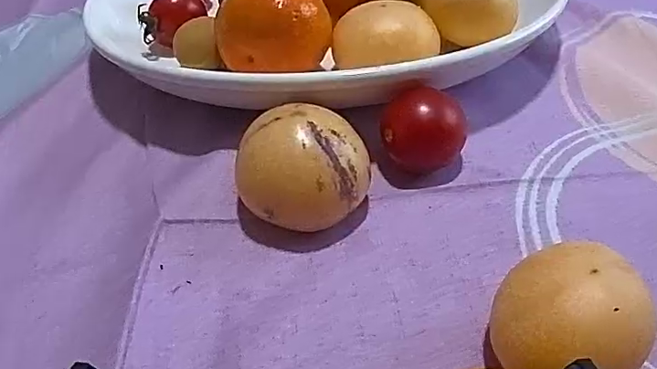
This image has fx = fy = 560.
Suppose this picture is shown in an ordinary, unmirrored preview. Does the cherry tomato at (425, 128) appear on the right or left side of the large tan fruit at (572, 301)?
left
An instruction says 'move ___ from the cherry tomato at (425, 128) to reach the large tan fruit at (572, 301)' in the camera's view. Which word would make it wrong, right or left?
left
